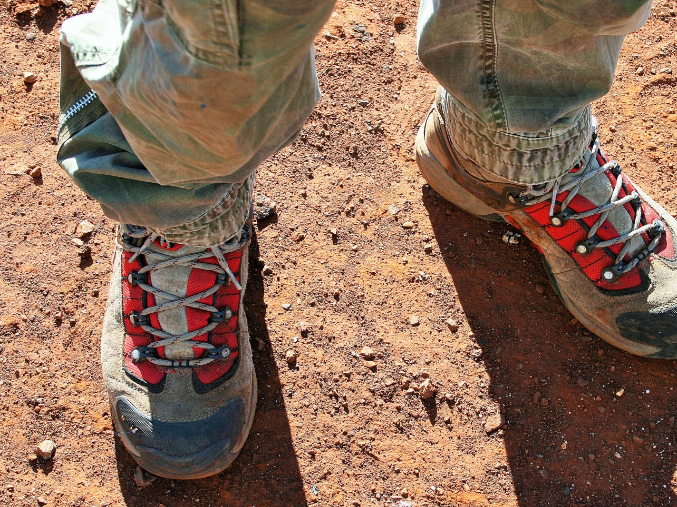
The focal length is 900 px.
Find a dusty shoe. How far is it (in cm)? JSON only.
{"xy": [591, 244], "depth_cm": 68.2}
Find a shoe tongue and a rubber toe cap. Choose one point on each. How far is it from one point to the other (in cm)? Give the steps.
Shoe tongue: at (181, 289), depth ≈ 64.5 cm
Rubber toe cap: at (183, 440), depth ≈ 62.2 cm
Difference across the image ≈ 10.3 cm
Depth difference = 64.5 - 62.2 = 2.3 cm
Distance = √(difference across the image² + depth difference²) = √(10.3² + 2.3²) = 10.6 cm
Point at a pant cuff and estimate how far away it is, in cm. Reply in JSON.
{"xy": [519, 144], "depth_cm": 63.4}
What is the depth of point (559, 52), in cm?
57.8
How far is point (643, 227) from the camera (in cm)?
68.6
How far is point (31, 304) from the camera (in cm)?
69.4
